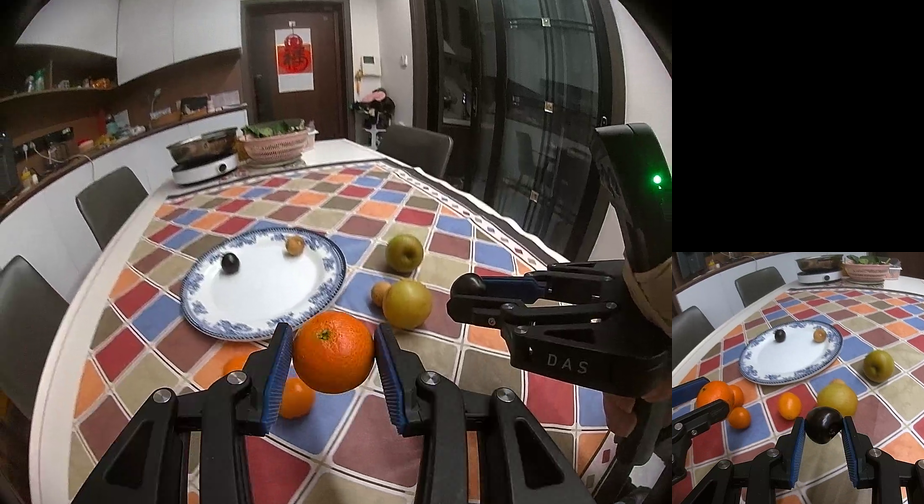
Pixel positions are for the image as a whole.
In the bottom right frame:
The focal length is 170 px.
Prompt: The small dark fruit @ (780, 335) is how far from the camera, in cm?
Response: 35.7 centimeters

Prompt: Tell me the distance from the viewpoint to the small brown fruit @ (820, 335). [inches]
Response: 13.0 inches

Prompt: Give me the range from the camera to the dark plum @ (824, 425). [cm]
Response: 10.7 centimeters

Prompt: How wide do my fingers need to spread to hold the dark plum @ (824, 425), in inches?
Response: 1.1 inches

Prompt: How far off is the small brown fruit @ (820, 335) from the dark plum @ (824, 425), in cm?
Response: 25.2 centimeters

